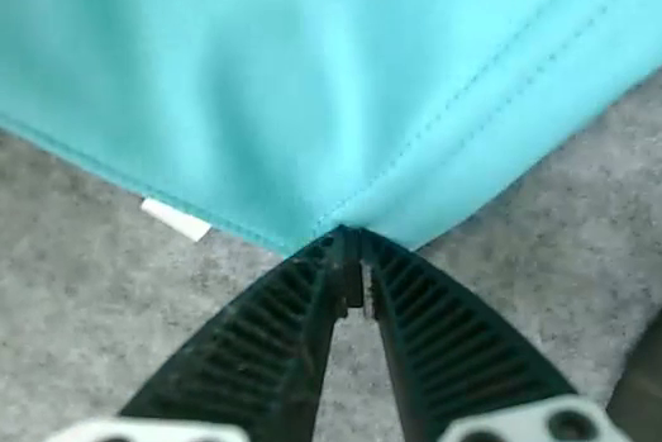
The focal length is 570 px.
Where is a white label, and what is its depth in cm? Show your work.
Pixel: (175, 218)
Edge pixels: (142, 203), (206, 234)
Span in the image = √((206 - 142)² + (234 - 203)²) = 71 px
Actual span ≈ 1.5 cm
Depth = focal length × actual span / span in the image = 570 × 1.5 / 71 = 12.0 cm
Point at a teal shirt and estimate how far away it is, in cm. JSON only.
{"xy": [291, 25], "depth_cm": 11.3}
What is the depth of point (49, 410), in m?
0.155
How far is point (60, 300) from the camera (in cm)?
13.9
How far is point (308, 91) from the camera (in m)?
0.118
